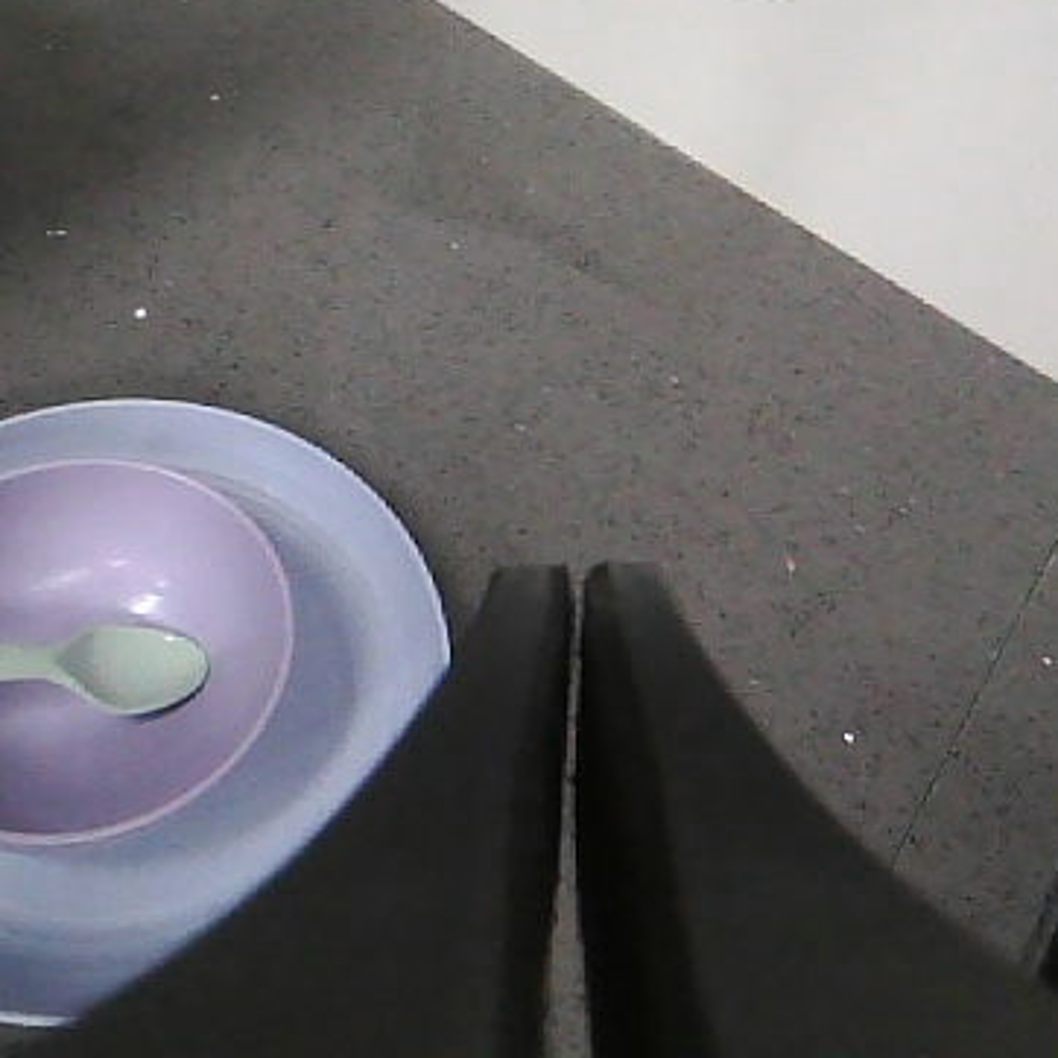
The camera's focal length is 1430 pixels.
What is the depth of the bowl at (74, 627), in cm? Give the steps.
True span ≈ 12.2 cm
Opposite edges: (74, 460), (74, 843)
Span in pixels = 843 − 460 = 383 px
Distance from the camera = focal length × true span ÷ span in pixels = 1430 × 12.2 ÷ 383 = 45.6 cm
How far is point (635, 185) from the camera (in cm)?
72.7
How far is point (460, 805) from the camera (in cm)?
7.9
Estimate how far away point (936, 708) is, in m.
0.57
